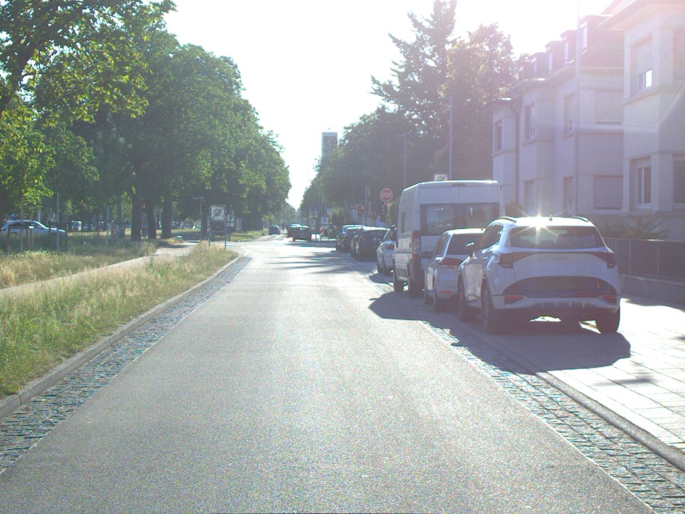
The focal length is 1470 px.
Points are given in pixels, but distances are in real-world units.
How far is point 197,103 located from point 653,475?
63.8 metres

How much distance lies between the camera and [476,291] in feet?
75.2

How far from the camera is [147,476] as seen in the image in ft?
29.3

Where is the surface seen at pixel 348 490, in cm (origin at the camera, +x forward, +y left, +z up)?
(855, -4, -135)

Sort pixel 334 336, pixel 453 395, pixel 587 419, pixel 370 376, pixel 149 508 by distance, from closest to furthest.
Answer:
pixel 149 508 < pixel 587 419 < pixel 453 395 < pixel 370 376 < pixel 334 336

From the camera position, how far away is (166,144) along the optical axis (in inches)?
2754

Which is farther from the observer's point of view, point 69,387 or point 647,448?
point 69,387

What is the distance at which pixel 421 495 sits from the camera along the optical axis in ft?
27.8

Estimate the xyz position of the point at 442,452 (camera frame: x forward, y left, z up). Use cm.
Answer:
(999, -68, -132)

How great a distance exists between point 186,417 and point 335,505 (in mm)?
3629

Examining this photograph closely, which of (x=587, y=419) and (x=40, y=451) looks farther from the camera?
(x=587, y=419)

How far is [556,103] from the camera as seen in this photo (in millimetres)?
57053

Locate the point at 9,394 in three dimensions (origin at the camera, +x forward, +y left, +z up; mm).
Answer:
(12172, 2773, -1141)

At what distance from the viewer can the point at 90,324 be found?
59.1 feet

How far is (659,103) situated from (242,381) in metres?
26.1

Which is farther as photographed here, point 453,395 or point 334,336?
point 334,336

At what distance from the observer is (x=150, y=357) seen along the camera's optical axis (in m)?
16.7

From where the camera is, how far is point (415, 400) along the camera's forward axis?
42.3 ft

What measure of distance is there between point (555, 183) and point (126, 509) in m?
50.3

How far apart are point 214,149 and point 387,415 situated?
63.5 m

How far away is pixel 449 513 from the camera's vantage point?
7.96 meters

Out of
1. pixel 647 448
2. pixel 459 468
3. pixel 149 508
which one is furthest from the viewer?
pixel 647 448

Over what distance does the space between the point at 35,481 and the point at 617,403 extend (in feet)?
19.6
